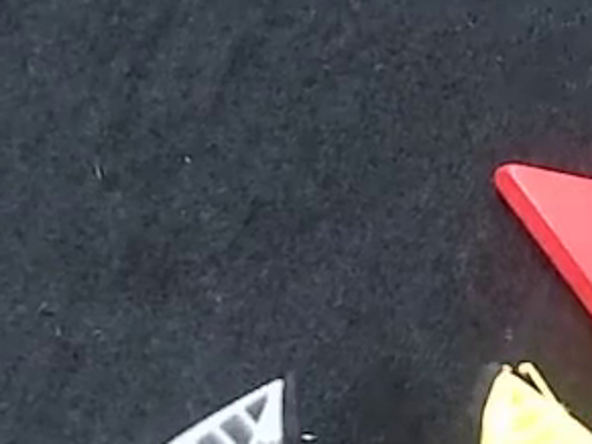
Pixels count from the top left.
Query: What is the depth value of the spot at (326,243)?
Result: 162 millimetres
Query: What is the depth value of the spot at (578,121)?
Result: 173 millimetres
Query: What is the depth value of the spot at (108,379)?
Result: 153 millimetres
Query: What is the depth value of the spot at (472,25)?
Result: 176 millimetres
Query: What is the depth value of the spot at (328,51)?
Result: 171 millimetres
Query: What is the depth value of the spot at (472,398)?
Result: 159 millimetres
